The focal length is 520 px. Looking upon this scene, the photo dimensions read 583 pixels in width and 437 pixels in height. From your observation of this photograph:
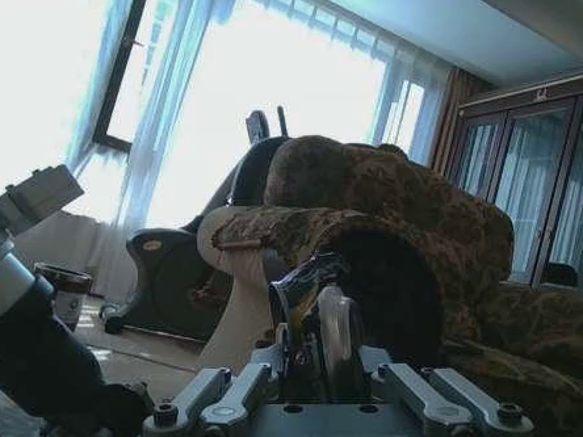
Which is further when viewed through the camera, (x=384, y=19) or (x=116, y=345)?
(x=384, y=19)

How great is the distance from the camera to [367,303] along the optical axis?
94.2 cm

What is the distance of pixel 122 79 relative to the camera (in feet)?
10.584

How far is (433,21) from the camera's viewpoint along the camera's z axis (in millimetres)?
3462

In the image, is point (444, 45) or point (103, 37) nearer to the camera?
point (103, 37)

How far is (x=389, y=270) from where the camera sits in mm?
942

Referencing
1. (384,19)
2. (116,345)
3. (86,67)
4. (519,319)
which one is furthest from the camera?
(384,19)

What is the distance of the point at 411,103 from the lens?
13.047 feet

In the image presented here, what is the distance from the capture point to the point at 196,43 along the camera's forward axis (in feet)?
11.011

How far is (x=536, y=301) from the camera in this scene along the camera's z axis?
5.324 feet

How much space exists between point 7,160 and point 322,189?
7.320 feet

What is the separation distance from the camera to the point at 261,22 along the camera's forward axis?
3535 mm

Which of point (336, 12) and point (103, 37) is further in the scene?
point (336, 12)

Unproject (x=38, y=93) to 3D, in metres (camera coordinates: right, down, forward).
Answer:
(-1.466, -0.722, 3.007)

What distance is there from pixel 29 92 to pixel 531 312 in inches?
112.09

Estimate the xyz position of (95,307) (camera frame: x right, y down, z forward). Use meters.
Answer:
(-1.110, 0.508, 2.885)

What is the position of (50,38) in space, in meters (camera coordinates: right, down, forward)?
(-1.396, -1.042, 3.016)

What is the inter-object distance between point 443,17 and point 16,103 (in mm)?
2663

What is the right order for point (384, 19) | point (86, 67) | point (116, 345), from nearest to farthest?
point (116, 345), point (86, 67), point (384, 19)

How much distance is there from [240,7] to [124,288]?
198.6 centimetres

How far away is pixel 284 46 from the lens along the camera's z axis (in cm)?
360.0

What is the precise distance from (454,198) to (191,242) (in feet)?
4.182

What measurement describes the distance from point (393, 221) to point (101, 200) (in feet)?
7.214
